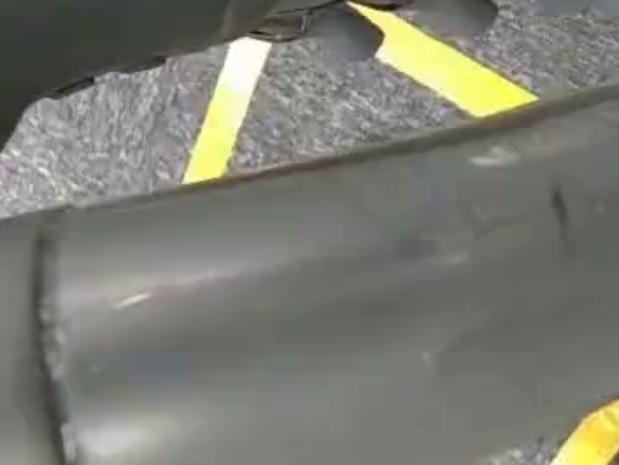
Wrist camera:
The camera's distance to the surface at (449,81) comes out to 64.9 centimetres.
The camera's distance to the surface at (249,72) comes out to 76.7 centimetres.
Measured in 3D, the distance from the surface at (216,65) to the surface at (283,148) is 11.1 centimetres.
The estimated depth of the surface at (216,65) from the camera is 78.9 centimetres.
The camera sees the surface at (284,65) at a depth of 74.2 centimetres.
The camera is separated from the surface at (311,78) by 72.8 centimetres.
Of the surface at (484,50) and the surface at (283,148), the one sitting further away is the surface at (283,148).
